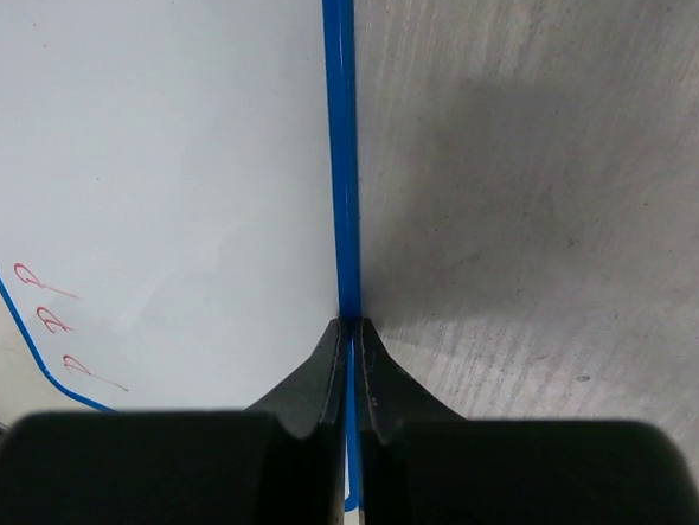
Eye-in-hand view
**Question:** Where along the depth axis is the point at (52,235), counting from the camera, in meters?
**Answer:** The point at (52,235) sits about 0.21 m away.

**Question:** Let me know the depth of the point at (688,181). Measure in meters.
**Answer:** Maybe 0.09 m.

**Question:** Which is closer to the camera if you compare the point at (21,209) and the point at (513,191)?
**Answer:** The nearer one is the point at (513,191).

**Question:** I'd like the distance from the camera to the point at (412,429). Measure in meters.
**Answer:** Looks like 0.03 m.

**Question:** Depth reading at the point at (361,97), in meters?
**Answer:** Around 0.12 m.

